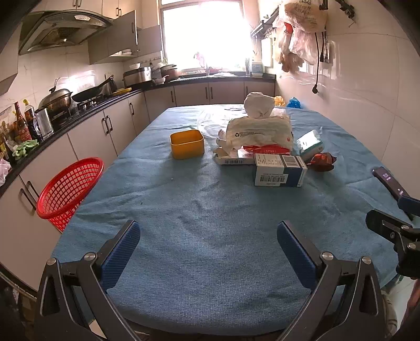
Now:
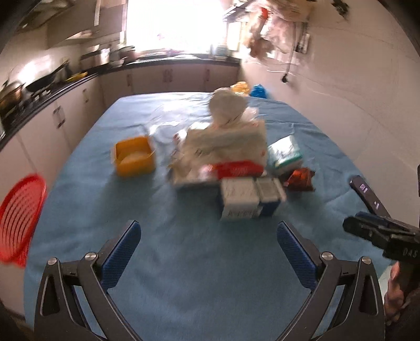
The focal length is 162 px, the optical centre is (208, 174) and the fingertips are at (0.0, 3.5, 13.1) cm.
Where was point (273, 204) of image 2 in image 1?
[296, 172]
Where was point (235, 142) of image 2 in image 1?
[265, 129]
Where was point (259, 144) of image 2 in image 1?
[285, 132]
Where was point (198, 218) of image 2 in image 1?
[236, 184]
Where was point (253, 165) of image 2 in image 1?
[281, 148]
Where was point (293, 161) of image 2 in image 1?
[315, 147]
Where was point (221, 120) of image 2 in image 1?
[255, 114]
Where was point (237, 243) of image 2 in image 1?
[267, 202]
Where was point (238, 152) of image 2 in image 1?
[269, 138]
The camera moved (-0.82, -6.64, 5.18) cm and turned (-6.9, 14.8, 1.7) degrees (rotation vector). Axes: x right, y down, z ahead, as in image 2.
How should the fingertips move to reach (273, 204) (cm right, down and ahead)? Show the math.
Same point in image 1: (296, 172)
Lens distortion: significant, but it mostly cancels in the depth
With the camera's turn undone = (296, 172) rotated by (6.9, -14.8, -1.7) degrees = (248, 152)
Disparity in y = 152 - 204 = -52 px
Pixels from centre = 152 - 174 = -22 px
Depth = (focal length * move down - pixels from centre * move ahead) / disparity = (162 * (-6.64) - (-22) * 5.18) / (-52) = (-1075.68 - (-113.96)) / (-52) = -961.72 / (-52) = 18.5 cm
Right of the camera ≈ 8.0 cm
Down from the camera ≈ 3.7 cm
Offset = (right, down, depth) - fingertips = (8.0, 3.7, 18.5) - (0.0, 3.5, 13.1) = (8.0, 0.2, 5.4) cm
Between the fingers? no
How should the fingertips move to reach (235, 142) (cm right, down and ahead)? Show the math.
Same point in image 1: (265, 129)
Lens distortion: too large to triangulate
Depth ≈ 20.3 cm
Right of the camera = (x - centre x) * depth / focal length = (235 - 208) * 20.3 / 162 = 3.4 cm
Down from the camera = (y - centre y) * depth / focal length = (142 - 174) * 20.3 / 162 = -4.0 cm
Offset = (right, down, depth) - fingertips = (3.4, -4.0, 20.3) - (0.0, 3.5, 13.1) = (3.4, -7.5, 7.2) cm
Between the fingers? no
